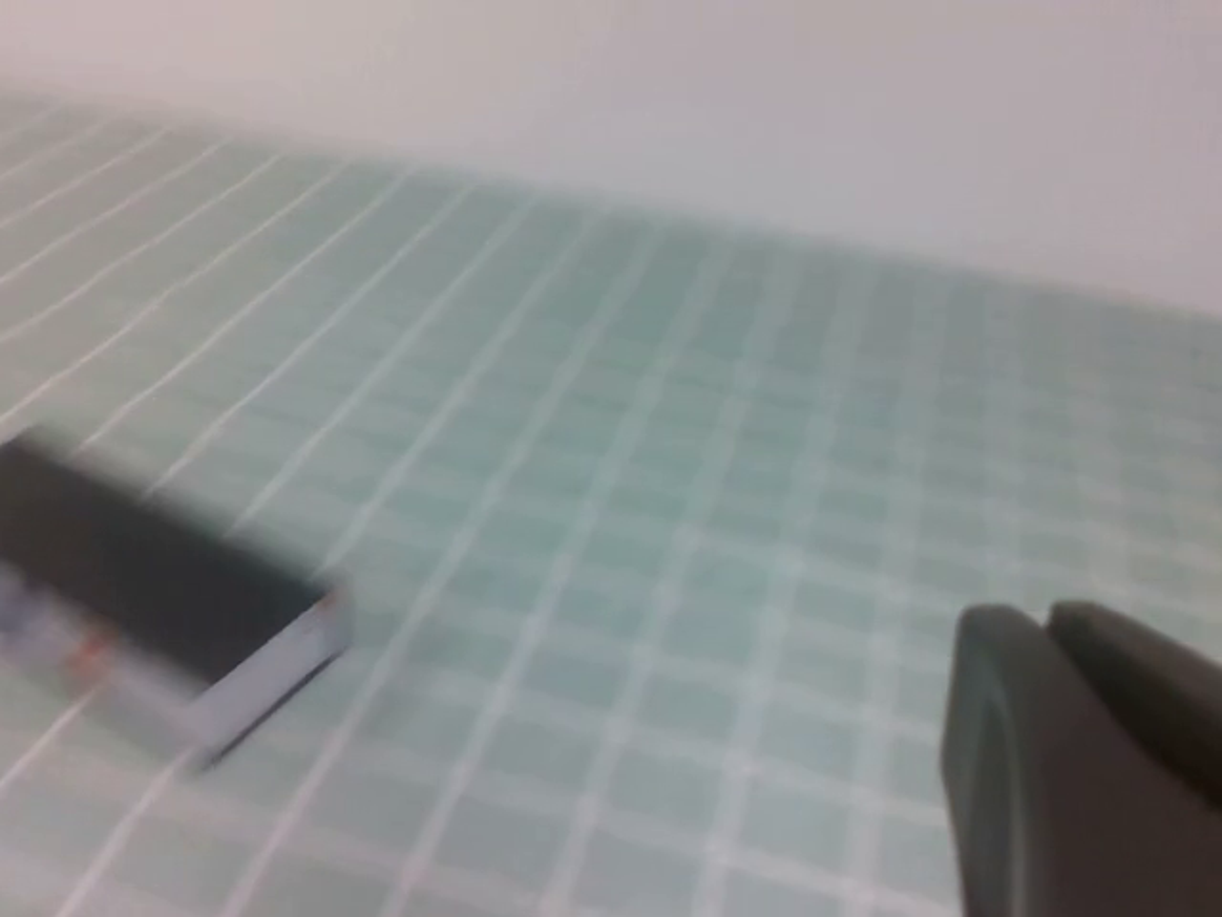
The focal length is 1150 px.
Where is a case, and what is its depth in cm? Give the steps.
Pixel: (163, 575)
Edges: (95, 704), (188, 514)
Span in pixels = √((188 - 95)² + (704 - 514)²) = 212 px
Physical span ≈ 8.0 cm
Depth = focal length · physical span / span in pixels = 1150 · 8.0 / 212 = 43.4 cm
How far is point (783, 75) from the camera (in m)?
0.740
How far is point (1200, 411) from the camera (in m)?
0.677
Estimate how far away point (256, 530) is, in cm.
52.5
